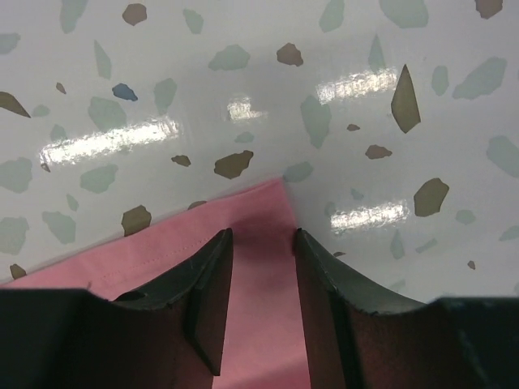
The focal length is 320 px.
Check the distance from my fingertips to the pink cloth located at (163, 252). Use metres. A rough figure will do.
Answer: 0.05 metres
